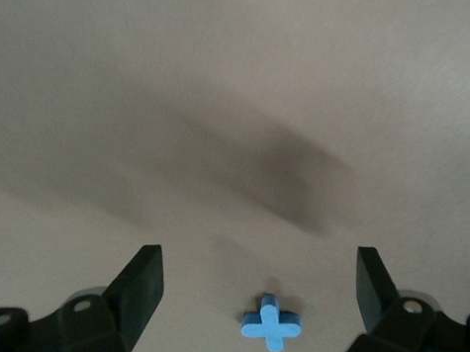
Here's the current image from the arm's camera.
the blue cross-shaped letter in-plane TCP correction: 0.006 meters right, 0.038 meters down
the blue cross-shaped letter distance to camera: 0.188 meters
